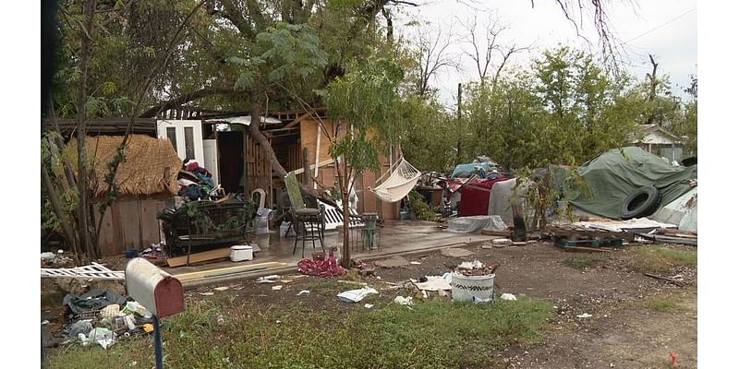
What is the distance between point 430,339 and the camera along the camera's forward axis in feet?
12.1

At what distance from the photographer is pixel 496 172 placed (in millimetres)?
12305

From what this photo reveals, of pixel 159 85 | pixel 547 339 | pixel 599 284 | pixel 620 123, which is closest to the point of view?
pixel 547 339

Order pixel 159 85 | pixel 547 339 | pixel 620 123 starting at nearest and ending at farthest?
pixel 547 339 < pixel 159 85 < pixel 620 123

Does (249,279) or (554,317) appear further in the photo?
(249,279)

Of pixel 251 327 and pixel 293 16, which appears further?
pixel 293 16

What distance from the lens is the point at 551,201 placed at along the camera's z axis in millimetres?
8852

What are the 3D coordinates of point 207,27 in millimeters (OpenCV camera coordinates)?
(-2602, -2528, 8648)

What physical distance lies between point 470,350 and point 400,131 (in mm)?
3343

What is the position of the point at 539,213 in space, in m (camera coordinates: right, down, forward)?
(2.86, 0.49, 9.09)

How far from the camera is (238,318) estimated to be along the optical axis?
4.11 metres

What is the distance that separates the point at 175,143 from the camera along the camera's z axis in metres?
8.96

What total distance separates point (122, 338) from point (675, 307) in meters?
4.46

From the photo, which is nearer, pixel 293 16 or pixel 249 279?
pixel 249 279

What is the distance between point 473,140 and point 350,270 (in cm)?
925

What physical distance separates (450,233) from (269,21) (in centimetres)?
496

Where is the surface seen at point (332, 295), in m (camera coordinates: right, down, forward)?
(-0.34, 1.02, 4.94)

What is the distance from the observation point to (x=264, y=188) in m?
10.1

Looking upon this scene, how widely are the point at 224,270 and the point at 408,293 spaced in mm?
2104

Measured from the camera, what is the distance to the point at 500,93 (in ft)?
45.3

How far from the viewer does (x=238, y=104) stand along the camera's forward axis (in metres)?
11.0

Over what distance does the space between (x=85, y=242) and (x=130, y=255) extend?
63cm

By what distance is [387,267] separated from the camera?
20.9 feet
